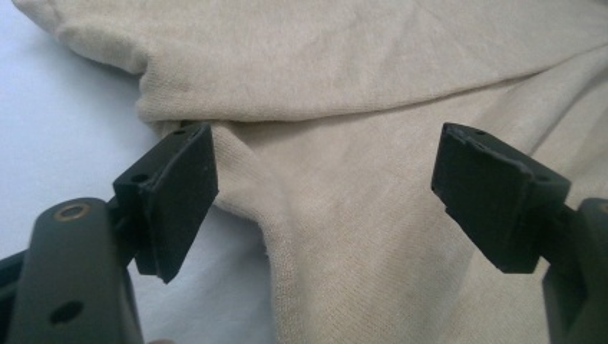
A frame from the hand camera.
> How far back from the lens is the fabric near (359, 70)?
19.0 cm.
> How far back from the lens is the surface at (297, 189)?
14.6 cm.
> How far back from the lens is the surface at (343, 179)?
15.2 cm.
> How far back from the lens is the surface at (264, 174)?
12.9 cm.
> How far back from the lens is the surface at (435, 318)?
12.4 cm.
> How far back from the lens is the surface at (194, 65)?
14.4 cm.
